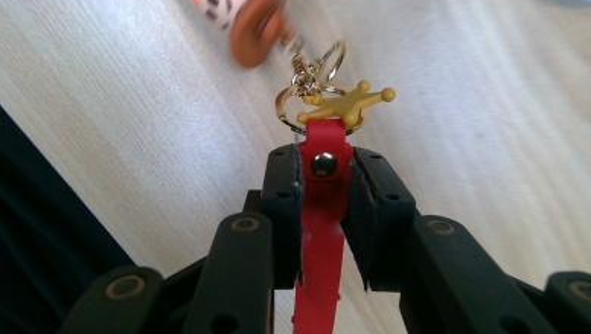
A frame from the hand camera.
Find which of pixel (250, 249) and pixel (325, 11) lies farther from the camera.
pixel (325, 11)

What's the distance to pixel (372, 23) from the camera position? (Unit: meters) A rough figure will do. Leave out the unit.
0.15

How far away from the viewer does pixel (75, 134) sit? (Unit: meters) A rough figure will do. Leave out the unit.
0.16

